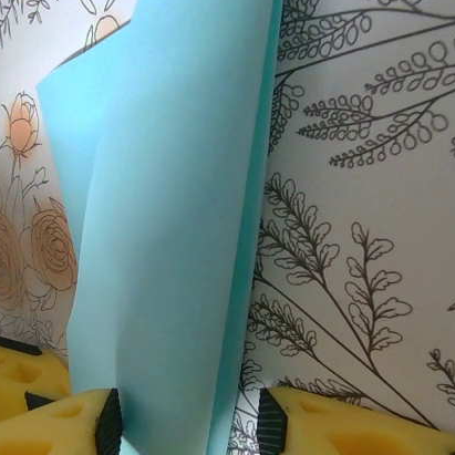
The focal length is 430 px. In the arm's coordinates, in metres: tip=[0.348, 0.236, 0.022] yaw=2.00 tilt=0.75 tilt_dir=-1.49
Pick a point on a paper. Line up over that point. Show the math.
Paper: at (162, 220)
Going straight down, the gripper lands at: (194, 405)
Offset right in the picture ≈ -0.006 m
Offset up in the picture ≈ 0.040 m
Picture right, in the arm's axes = (cos(yaw), sin(yaw)) = (cos(2.00), sin(2.00)) = (-0.416, 0.909)
Picture up, in the arm's axes = (-sin(yaw), cos(yaw)) = (-0.909, -0.416)
Move = offset right × picture right + offset up × picture up = -0.006 × (-0.416, 0.909) + 0.040 × (-0.909, -0.416) = (-0.034, -0.022) m
New position = tip + move = (0.348, 0.236) + (-0.034, -0.022) = (0.314, 0.214) m
Length of the move = √((-0.034)² + (-0.022)²) = 0.040 m
Lined up to begin with (within 0.02 m)? 0.040 ≥ 0.02, so no
